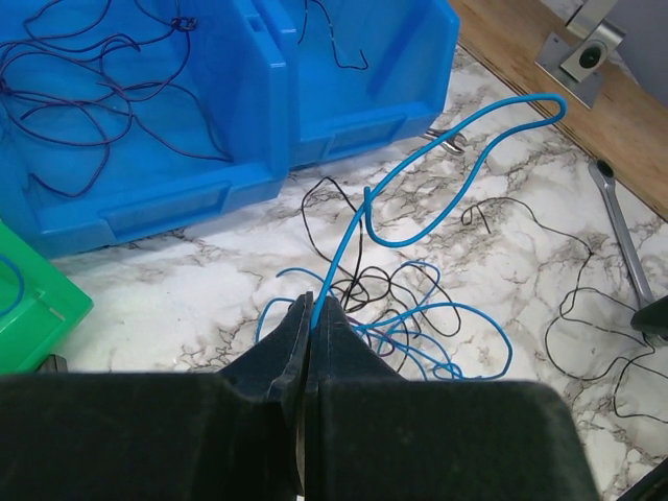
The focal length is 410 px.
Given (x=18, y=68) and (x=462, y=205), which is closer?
(x=18, y=68)

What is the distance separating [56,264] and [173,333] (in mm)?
81

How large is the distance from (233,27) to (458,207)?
9.85 inches

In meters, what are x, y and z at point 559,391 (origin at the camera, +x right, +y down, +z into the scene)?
(0.192, 0.118, 0.349)

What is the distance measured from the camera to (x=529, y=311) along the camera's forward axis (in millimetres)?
373

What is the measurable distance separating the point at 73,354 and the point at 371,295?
19.9 centimetres

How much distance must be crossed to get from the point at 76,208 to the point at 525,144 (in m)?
0.454

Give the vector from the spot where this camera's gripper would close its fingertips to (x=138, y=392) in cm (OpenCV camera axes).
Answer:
(-0.9, -0.8, -11.7)

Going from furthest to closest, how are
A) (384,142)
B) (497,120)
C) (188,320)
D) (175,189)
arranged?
(497,120)
(384,142)
(188,320)
(175,189)

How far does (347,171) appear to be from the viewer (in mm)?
358

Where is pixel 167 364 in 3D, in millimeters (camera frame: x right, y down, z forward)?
(-103, 66, 246)

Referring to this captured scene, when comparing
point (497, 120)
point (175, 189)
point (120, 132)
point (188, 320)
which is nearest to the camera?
point (175, 189)

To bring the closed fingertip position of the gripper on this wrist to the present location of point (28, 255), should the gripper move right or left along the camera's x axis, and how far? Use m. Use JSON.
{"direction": "left", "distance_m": 0.134}

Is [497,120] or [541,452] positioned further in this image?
[497,120]

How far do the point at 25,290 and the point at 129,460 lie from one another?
8.23 inches

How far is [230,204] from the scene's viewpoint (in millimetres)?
267

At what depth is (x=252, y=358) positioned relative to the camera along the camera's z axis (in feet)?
0.287

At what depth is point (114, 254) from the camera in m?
0.260

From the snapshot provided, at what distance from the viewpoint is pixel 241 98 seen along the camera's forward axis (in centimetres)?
26.2

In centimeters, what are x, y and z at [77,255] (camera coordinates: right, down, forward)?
(-16.1, 0.0, 25.2)

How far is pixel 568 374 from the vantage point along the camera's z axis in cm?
36.1

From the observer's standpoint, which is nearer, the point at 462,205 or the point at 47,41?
the point at 47,41

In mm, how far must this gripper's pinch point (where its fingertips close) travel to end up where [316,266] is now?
162

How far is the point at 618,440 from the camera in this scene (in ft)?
1.153

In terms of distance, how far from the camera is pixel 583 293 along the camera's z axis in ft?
1.345

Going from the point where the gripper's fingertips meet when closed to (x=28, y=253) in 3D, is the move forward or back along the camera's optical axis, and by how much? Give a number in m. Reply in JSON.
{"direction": "forward", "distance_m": 0.035}
